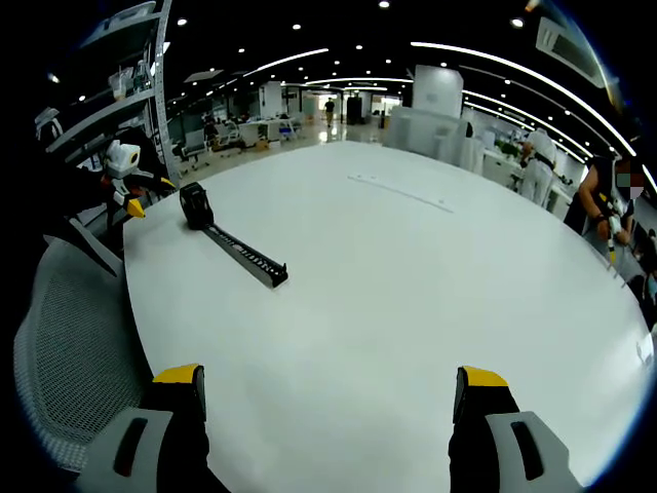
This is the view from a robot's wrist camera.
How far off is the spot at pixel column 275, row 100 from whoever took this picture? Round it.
The camera is 4.58 metres from the spot at pixel column 275, row 100.

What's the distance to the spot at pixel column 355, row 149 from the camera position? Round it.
0.82 metres from the camera.

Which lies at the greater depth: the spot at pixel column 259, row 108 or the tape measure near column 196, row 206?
The farther one is the spot at pixel column 259, row 108.

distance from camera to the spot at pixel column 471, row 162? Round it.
Approximately 1.57 metres.

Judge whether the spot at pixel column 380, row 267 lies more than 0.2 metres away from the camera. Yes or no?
yes

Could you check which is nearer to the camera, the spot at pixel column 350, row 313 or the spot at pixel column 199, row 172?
The spot at pixel column 350, row 313.

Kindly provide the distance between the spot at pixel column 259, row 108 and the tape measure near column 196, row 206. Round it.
Best guess: 6.04 metres.

